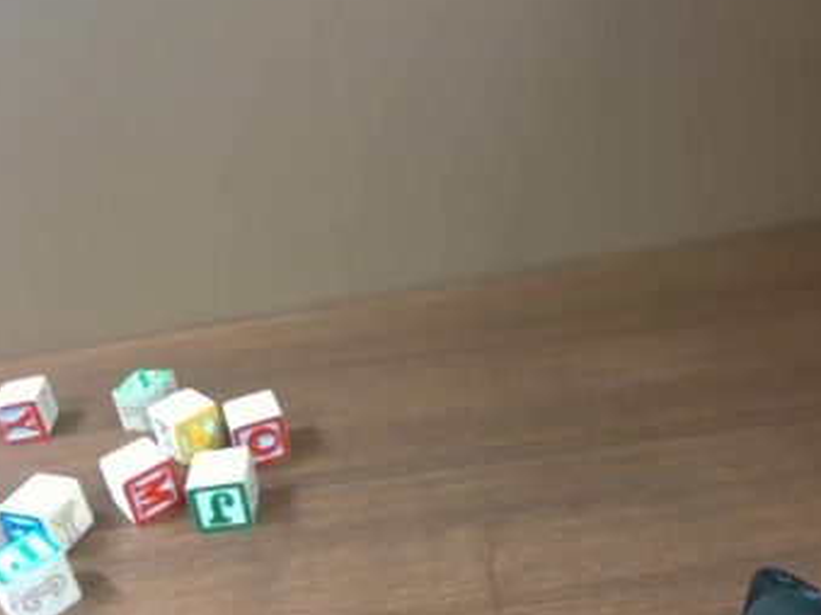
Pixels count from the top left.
If every pixel's x is replaced by the image width minus x, which side of the red drawing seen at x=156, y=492 does the plain pale cube seen at x=25, y=570 land on, left or right? Answer in JSON.

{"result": "right"}

Measuring sideways from the red drawing, which edge of the frame, left or right, could a ruler reach in the shortest distance? Answer in JSON.

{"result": "left"}

